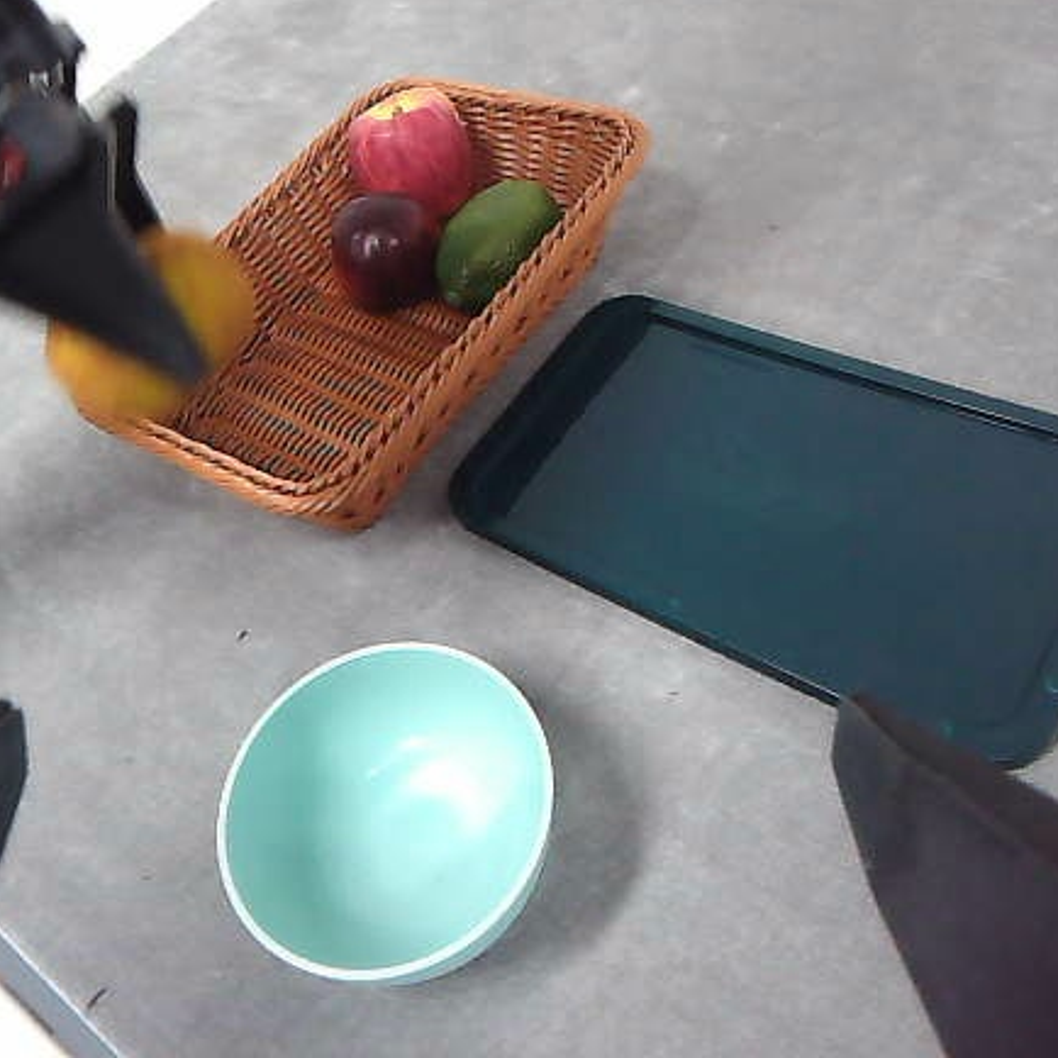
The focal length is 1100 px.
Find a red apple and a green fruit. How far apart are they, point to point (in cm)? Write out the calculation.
Red apple: at (410, 145), depth ≈ 59.6 cm
Green fruit: at (493, 244), depth ≈ 54.9 cm
Difference across the image ≈ 7.6 cm
Depth difference = 59.6 - 54.9 = 4.7 cm
Distance = √(difference across the image² + depth difference²) = √(7.6² + 4.7²) = 8.9 cm
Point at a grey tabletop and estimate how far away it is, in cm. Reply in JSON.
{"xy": [998, 108], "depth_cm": 60.6}
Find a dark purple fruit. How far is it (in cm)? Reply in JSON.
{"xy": [379, 249], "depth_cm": 56.7}
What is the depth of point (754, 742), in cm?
41.7
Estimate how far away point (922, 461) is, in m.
0.471
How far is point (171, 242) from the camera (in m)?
0.441
